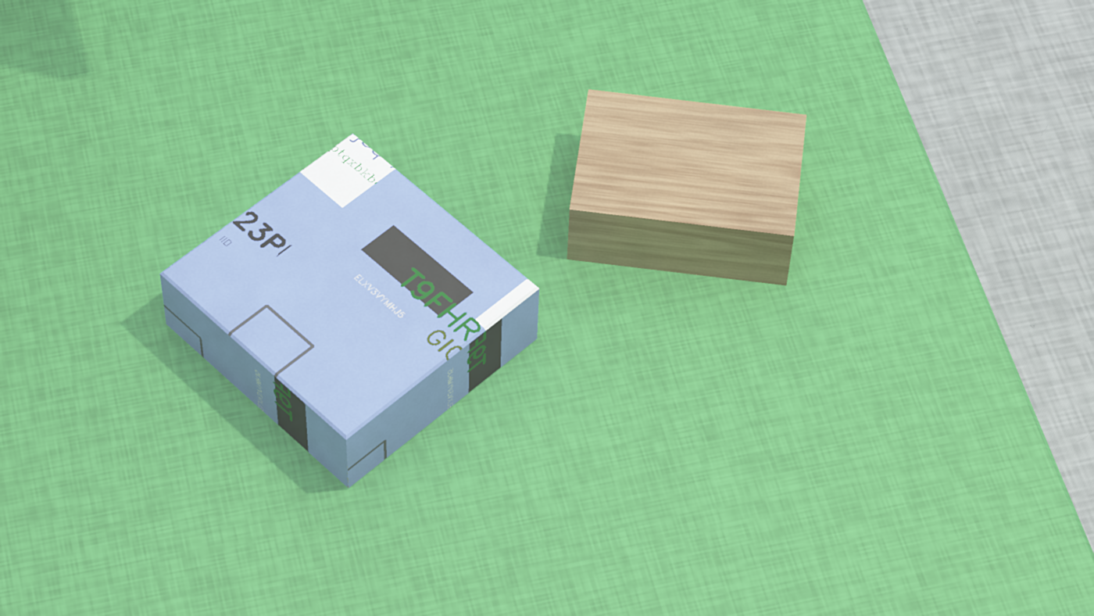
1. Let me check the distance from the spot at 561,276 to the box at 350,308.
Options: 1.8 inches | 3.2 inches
3.2 inches
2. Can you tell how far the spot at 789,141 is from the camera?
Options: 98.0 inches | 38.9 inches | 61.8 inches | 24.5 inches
38.9 inches
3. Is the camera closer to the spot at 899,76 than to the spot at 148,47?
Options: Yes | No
No
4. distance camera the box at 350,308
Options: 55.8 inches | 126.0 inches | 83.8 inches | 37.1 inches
37.1 inches
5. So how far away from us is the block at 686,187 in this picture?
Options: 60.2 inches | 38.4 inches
38.4 inches
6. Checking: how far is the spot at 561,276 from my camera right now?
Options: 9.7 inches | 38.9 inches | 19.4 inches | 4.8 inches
38.9 inches
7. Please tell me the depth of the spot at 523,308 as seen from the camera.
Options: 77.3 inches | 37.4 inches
37.4 inches
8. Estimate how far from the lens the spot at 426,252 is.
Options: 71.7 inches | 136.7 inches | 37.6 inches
37.6 inches
